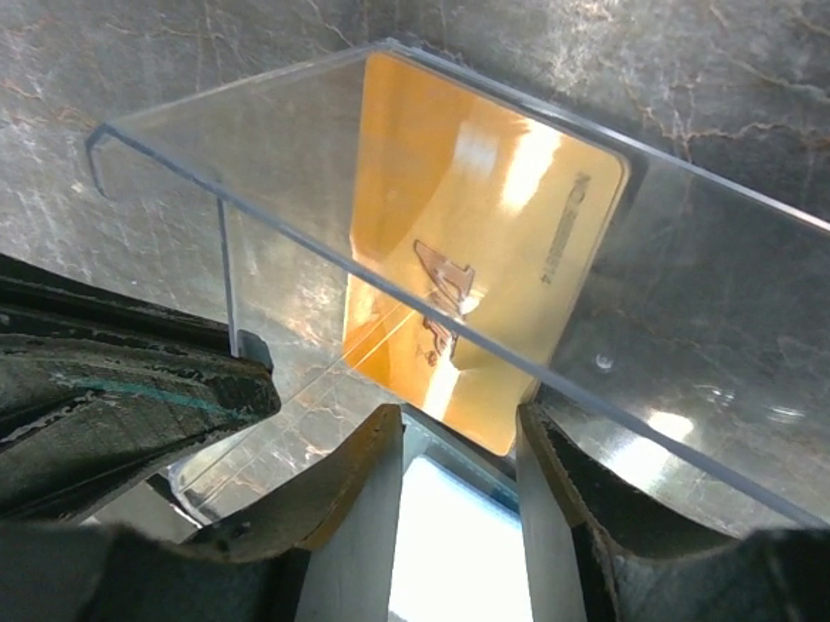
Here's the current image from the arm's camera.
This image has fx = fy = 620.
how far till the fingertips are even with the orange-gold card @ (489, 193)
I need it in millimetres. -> 23 millimetres
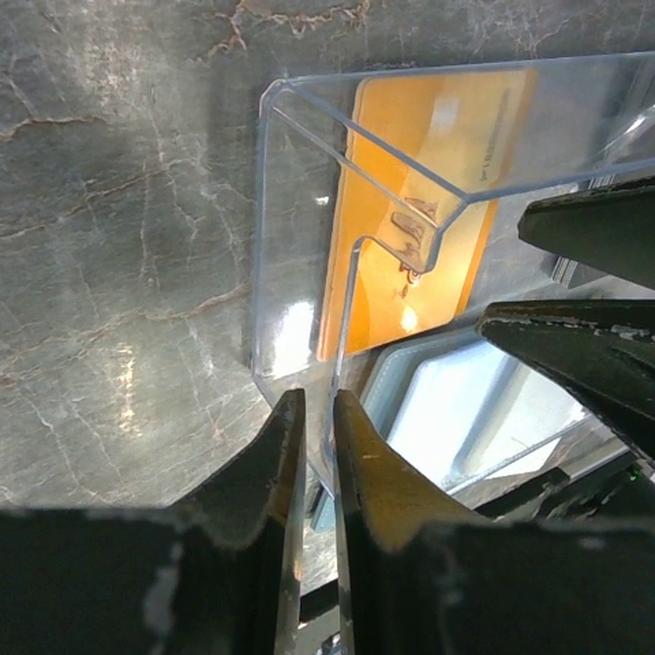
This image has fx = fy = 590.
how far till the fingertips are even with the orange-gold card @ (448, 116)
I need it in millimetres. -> 68 millimetres
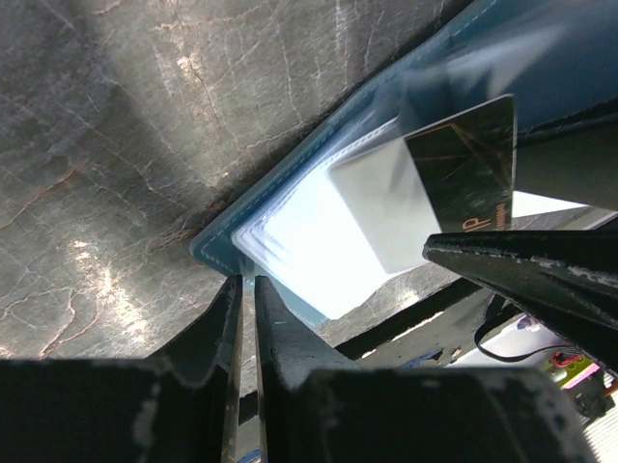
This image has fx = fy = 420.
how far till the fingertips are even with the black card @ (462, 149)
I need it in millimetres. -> 23 millimetres
